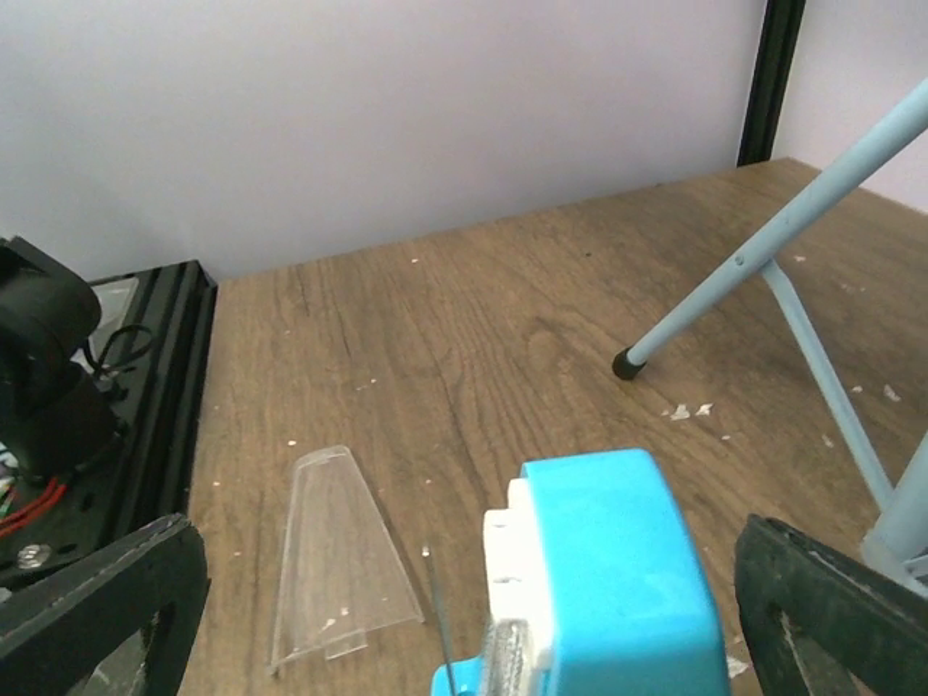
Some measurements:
lateral correction for the pale blue tripod leg located at (904,123): Right.
Cam view up-or-down from the tool axis for the pale blue tripod leg located at (904,123): Up.
the pale blue tripod leg located at (904,123) depth value: 189 mm.
